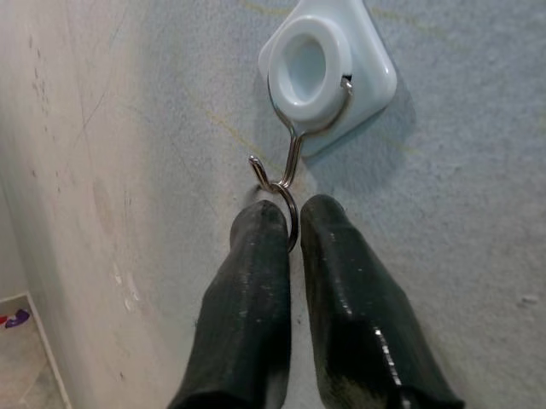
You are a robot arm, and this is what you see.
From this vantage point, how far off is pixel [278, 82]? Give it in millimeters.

approximately 102 mm

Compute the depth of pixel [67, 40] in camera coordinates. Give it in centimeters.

approximately 29.8 cm

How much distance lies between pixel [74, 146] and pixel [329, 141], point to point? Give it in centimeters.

approximately 33.3 cm

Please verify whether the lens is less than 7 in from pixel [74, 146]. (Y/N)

N

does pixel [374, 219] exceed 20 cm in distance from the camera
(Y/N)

N

